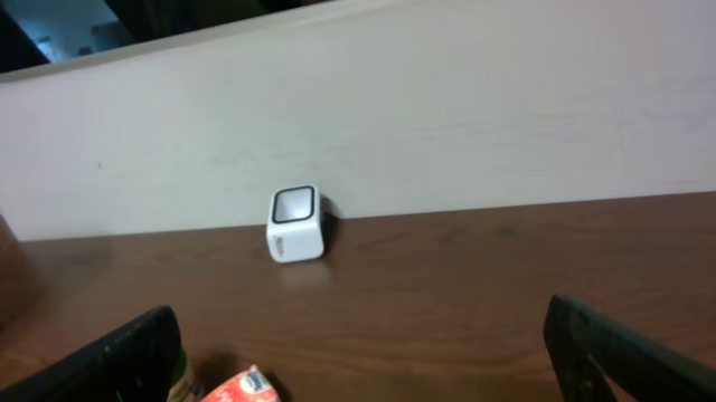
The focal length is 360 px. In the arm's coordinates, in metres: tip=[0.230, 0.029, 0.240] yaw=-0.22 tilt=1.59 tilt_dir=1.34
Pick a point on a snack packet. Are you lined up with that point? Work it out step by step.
Snack packet: pixel (250, 383)
Where the gripper would land if lowered straight down: below the picture
Gap right in the picture ≈ -0.144 m
Gap up in the picture ≈ 0.179 m
Picture right, in the arm's axes = (cos(yaw), sin(yaw)) = (cos(-0.22), sin(-0.22)) = (0.976, -0.218)
Picture up, in the arm's axes = (-sin(yaw), cos(yaw)) = (0.218, 0.976)
Move = gap right · picture right + gap up · picture up = -0.144 · (0.976, -0.218) + 0.179 · (0.218, 0.976) = (-0.102, 0.206) m
New position = tip + move = (0.230, 0.029) + (-0.102, 0.206) = (0.128, 0.235) m
Length of the move = √((-0.102)² + 0.206²) = 0.230 m
Lined up (within 0.02 m)? 0.230 ≥ 0.02, so no
